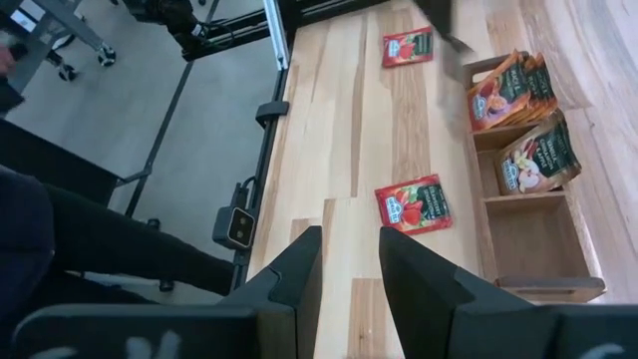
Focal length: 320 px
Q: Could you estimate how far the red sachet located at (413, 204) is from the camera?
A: I'd estimate 36.9 cm.
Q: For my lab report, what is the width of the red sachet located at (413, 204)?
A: Around 7.3 cm across.
